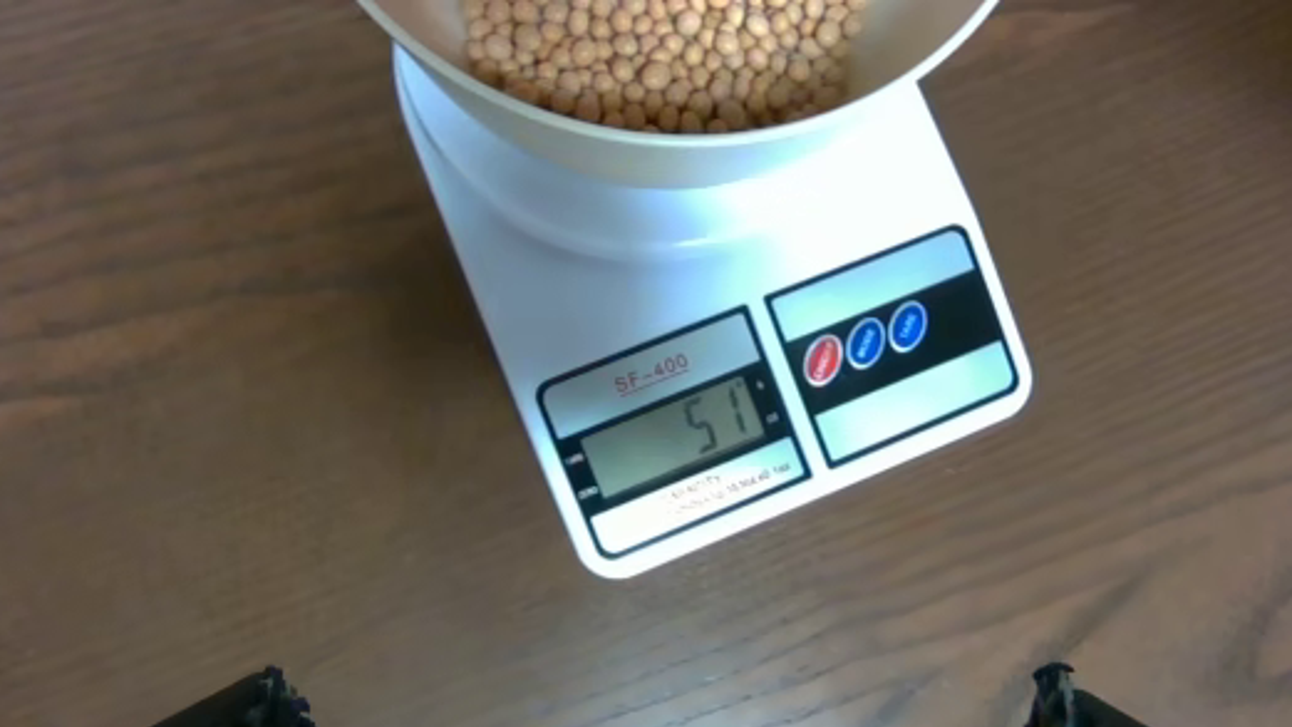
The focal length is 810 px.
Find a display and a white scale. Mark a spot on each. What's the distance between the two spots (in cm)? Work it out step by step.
Display: pixel (703, 425), depth: about 24.1 cm
White scale: pixel (752, 331), depth: about 24.3 cm
Offset in the image plane: about 3.2 cm
Depth offset = 24.3 - 24.1 = 0.2 cm
Total distance = sqrt(offset in the image plane^2 + depth offset^2) = sqrt(3.2^2 + 0.2^2) = 3.2 cm
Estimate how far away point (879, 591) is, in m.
0.260
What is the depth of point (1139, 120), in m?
0.283
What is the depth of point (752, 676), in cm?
25.4
